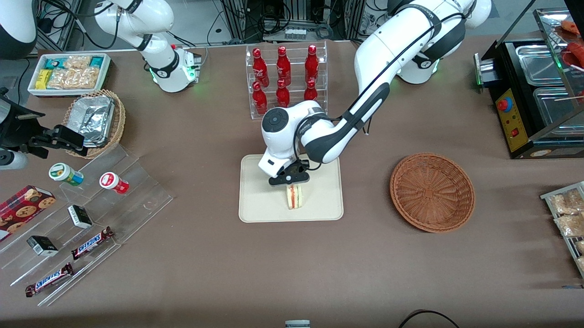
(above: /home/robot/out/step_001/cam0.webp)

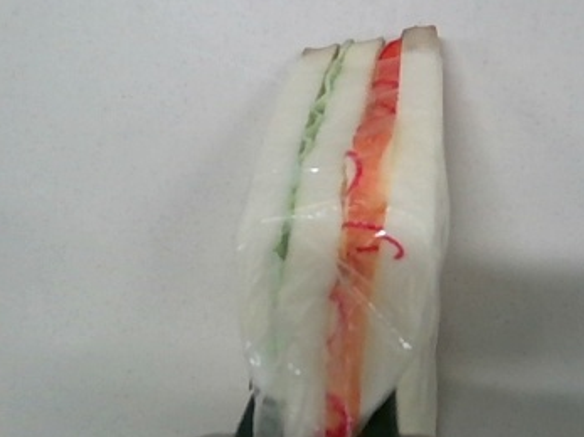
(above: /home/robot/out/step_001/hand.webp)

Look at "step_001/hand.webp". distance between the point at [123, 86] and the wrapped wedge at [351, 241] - 13 cm.
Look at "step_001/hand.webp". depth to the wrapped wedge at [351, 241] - 13 cm.
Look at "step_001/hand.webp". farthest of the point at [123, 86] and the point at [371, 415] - The point at [123, 86].
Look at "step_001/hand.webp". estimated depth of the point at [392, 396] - 14 cm.
